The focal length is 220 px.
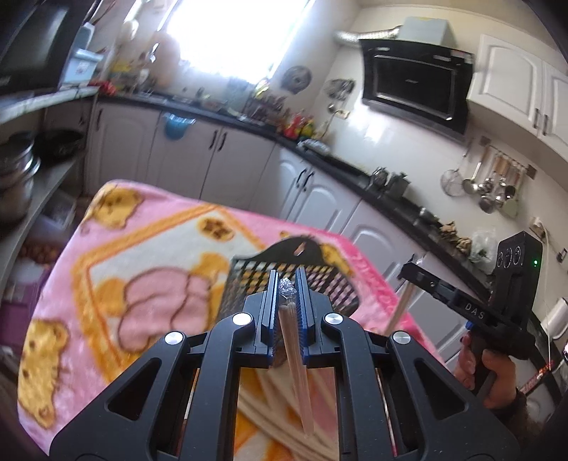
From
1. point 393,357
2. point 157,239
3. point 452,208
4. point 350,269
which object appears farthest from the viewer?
point 452,208

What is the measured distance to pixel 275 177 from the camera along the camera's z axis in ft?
4.873

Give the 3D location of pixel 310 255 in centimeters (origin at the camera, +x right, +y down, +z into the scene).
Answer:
(3.6, 3.9, 29.6)

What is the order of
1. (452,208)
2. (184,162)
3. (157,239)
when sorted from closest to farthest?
(157,239) → (452,208) → (184,162)

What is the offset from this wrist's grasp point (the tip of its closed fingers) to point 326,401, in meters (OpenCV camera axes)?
(0.061, 0.213, 0.101)

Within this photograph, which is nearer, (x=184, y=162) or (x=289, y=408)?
(x=289, y=408)

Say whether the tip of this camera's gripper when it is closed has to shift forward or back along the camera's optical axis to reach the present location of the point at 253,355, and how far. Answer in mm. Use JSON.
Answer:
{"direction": "back", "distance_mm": 68}

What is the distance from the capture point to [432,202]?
1.132 m

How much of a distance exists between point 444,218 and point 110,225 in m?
1.506

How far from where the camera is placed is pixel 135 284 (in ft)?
0.886

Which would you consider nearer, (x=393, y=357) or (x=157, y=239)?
(x=393, y=357)

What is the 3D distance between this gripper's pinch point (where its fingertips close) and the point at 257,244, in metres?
0.391

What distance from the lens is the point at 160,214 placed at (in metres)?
0.445

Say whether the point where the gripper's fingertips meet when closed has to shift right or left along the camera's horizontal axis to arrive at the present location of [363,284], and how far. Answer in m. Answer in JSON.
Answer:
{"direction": "right", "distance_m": 0.218}

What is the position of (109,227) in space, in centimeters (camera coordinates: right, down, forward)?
(-34.4, 0.3, 33.0)

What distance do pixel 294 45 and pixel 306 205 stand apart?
160.7 centimetres

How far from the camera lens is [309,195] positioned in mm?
1225

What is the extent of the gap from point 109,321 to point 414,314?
93.0cm

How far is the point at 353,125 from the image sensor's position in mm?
1632

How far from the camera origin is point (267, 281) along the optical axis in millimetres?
290

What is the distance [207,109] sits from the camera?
1369 mm

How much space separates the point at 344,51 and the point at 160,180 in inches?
83.82

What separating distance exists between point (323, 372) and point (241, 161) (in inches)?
54.82

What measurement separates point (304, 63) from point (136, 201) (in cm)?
203.1

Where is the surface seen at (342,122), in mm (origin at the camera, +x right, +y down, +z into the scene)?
(515, -914, 1721)

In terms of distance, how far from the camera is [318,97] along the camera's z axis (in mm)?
1920
